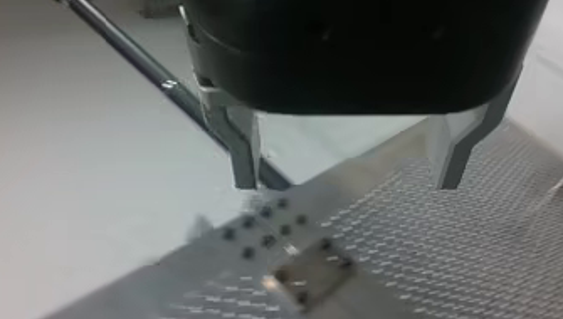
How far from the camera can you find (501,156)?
0.903 metres

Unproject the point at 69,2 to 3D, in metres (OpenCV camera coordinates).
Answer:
(-0.336, -0.250, 0.834)

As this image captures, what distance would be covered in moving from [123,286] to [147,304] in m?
0.026

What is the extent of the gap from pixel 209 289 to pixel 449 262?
0.315m

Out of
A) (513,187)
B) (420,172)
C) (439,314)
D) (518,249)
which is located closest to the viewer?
(439,314)

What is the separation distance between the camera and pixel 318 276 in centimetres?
52.3

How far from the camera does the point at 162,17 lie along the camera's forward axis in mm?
2299

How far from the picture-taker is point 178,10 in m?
2.380

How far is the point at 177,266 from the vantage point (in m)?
0.475

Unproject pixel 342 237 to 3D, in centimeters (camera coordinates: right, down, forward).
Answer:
(7.0, 9.0, 58.6)

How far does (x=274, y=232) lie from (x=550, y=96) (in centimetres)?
117.1

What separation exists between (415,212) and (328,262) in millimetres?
192

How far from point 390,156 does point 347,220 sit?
0.190m

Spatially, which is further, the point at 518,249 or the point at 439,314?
the point at 518,249

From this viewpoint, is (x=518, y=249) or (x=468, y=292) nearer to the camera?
(x=468, y=292)

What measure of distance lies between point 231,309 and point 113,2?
2079mm

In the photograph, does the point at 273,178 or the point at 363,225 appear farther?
the point at 273,178

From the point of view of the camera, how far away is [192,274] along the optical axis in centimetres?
47.4

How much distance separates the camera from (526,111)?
145.5 centimetres

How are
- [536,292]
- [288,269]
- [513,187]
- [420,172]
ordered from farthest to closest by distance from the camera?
[513,187] > [420,172] > [536,292] > [288,269]

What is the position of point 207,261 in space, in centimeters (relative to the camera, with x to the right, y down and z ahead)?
(-7.0, 9.7, 49.2)

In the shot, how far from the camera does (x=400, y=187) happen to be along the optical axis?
0.712 metres

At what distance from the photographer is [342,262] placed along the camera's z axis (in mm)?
551
